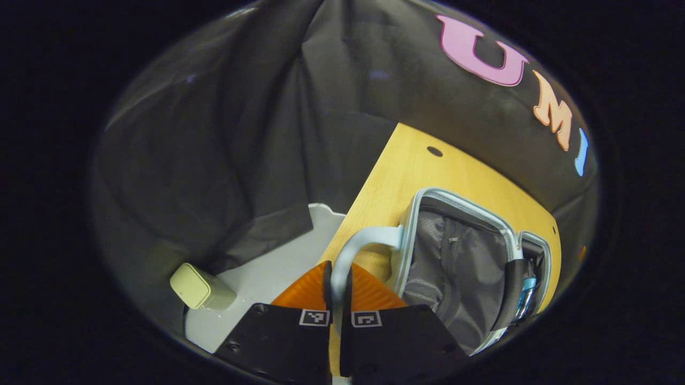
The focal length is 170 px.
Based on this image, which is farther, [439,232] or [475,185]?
[475,185]

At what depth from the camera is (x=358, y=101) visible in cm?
51.9

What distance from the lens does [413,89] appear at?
1.332 ft

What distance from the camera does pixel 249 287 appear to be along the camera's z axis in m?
0.628

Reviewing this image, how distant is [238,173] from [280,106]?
280mm

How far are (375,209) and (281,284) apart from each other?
2.323 ft

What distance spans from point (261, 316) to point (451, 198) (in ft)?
0.761

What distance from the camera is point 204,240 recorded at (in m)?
0.439

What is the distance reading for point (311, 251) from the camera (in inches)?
32.39

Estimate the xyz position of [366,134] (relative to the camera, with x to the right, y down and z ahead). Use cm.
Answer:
(9.6, -26.7, 61.2)

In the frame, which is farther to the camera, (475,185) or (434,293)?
(475,185)

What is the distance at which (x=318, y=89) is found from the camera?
0.487 meters

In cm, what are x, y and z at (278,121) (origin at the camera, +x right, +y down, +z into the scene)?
(-21.0, -27.8, 48.8)

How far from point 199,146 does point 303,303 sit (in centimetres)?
44.4

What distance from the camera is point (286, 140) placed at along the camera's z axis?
0.559 meters

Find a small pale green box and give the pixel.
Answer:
(195,286)

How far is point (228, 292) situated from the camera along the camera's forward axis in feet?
1.775

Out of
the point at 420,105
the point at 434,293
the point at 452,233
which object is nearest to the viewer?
the point at 434,293
